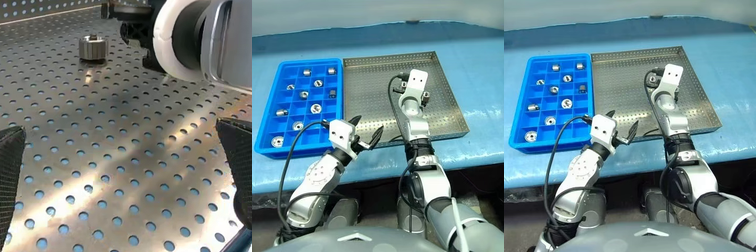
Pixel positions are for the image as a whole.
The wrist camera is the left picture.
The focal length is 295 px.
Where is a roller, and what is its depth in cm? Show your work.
Position in the image: (93, 47)
Endpoints: (79, 47), (107, 47)
Apparent size = 107 − 79 = 28 px
Actual size ≈ 3.4 cm
Distance from the camera = focal length × actual size ÷ apparent size = 295 × 3.4 ÷ 28 = 35.8 cm
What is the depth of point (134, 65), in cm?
37.0
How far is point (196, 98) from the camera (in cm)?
32.3
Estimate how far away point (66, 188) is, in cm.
21.1
